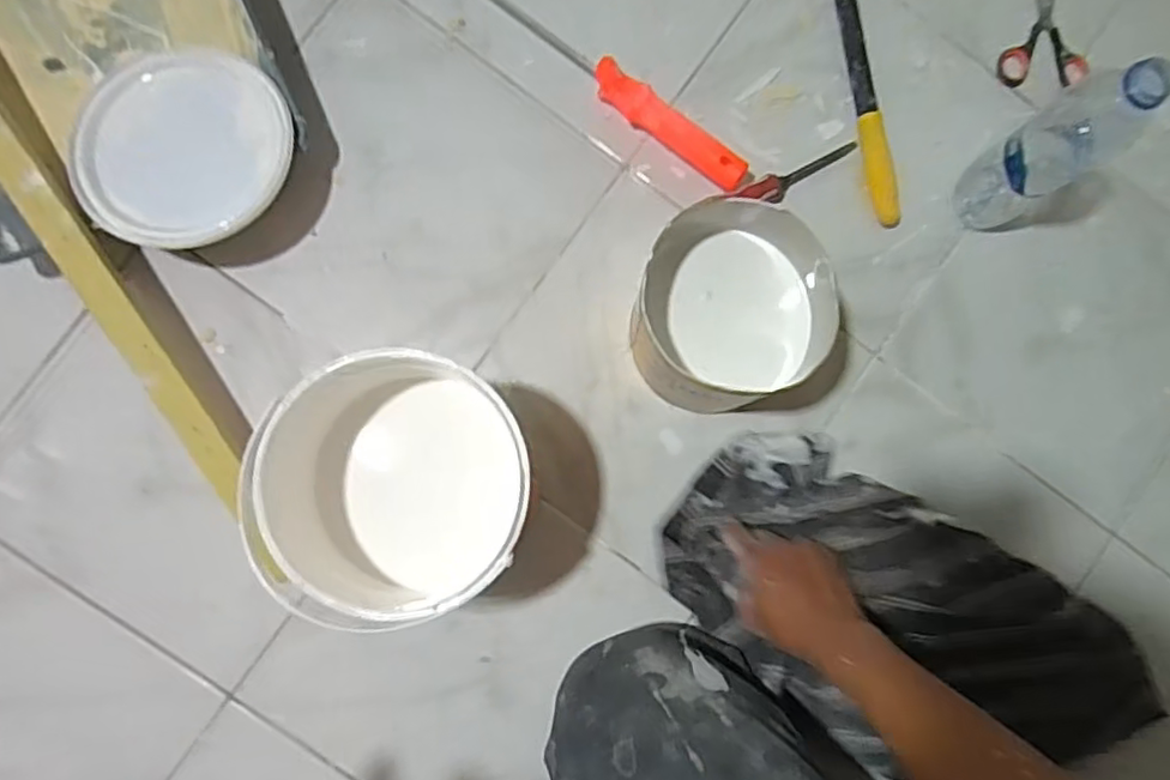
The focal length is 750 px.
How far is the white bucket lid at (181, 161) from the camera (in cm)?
62.7
